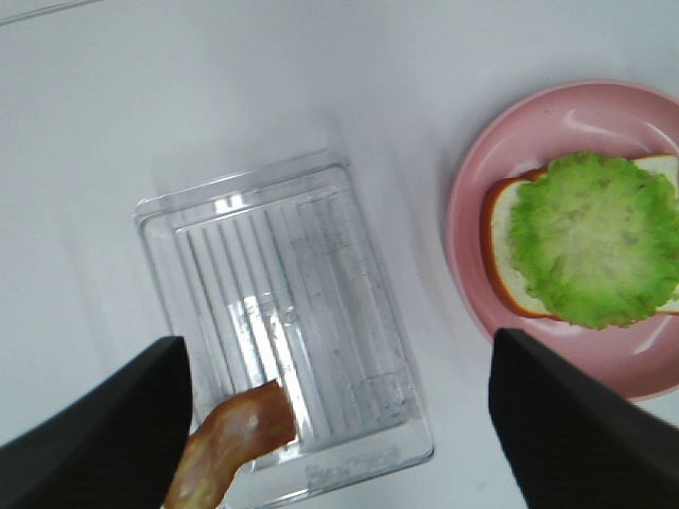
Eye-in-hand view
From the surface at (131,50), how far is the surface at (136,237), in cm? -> Roughly 12.8 cm
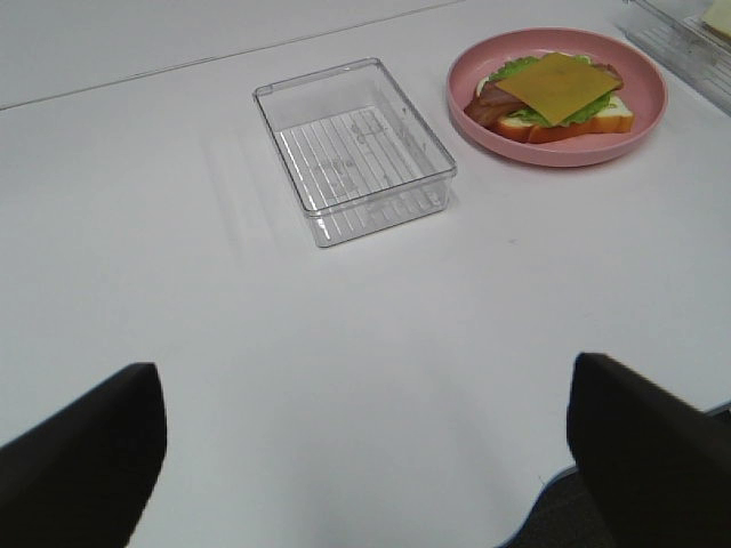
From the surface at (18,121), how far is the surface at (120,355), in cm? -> Roughly 35.5 cm
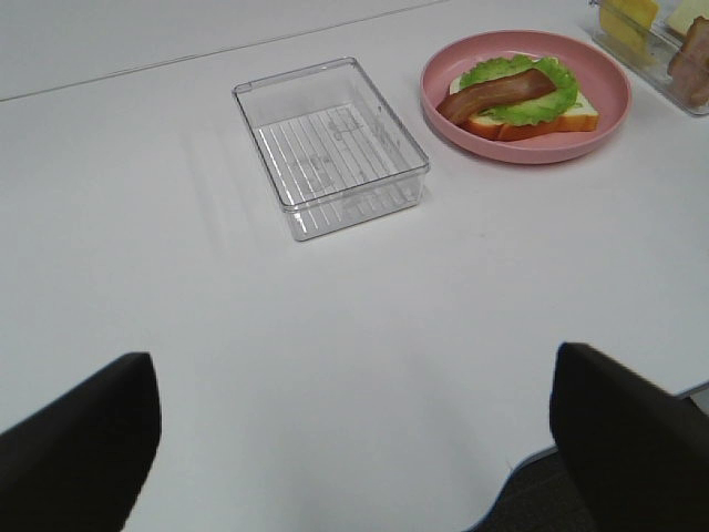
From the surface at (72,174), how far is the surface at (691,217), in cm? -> Roughly 57.4 cm
